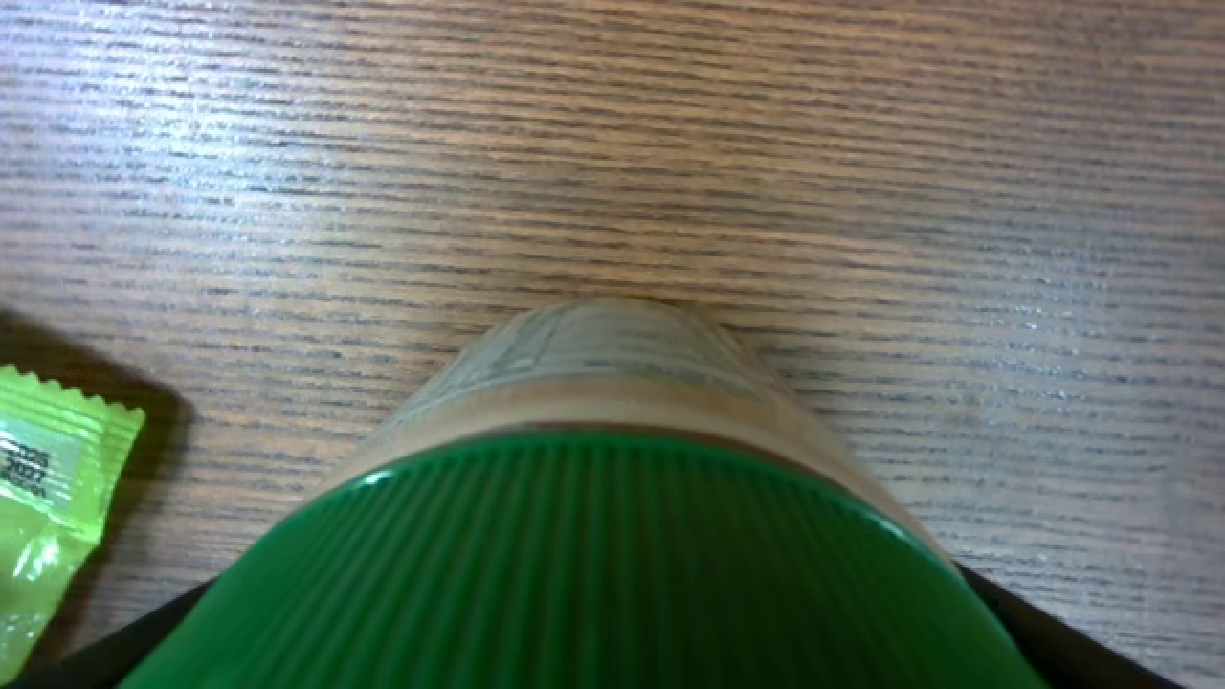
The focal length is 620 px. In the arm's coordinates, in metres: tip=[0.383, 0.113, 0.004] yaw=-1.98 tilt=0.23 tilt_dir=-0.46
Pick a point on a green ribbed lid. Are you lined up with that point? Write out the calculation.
Green ribbed lid: pixel (546, 557)
Spot straight below the gripper: (605, 523)
Gap right in the image ≈ -0.005 m
Gap up in the image ≈ 0.026 m (measured parallel to the ground, though from here the point appears below the landing spot)
Image right, in the arm's axes = (cos(yaw), sin(yaw)) = (cos(-1.98), sin(-1.98)) = (-0.398, -0.917)
Image up, in the arm's axes = (-sin(yaw), cos(yaw)) = (0.917, -0.398)
Move = gap right · image right + gap up · image up = -0.005 · (-0.398, -0.917) + 0.026 · (0.917, -0.398) = (0.026, -0.006) m
Goal = tip + move = (0.383, 0.113) + (0.026, -0.006) = (0.409, 0.107) m
Distance to move = √(0.026² + (-0.006)²) = 0.027 m
Lined up (within 0.02 m)? 0.027 ≥ 0.02, so no
